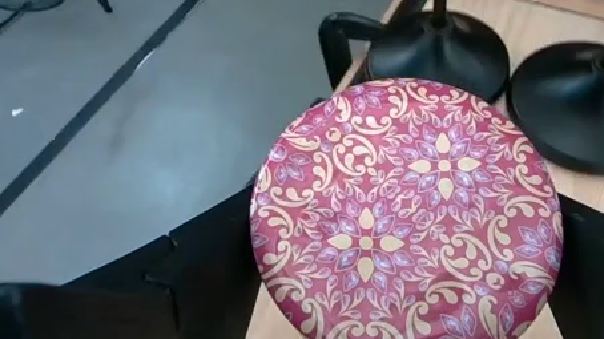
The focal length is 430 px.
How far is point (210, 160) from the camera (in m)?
1.415
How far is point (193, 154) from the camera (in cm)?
143.1
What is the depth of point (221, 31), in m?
1.763
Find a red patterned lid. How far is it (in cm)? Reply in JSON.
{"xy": [407, 216], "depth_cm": 8.3}
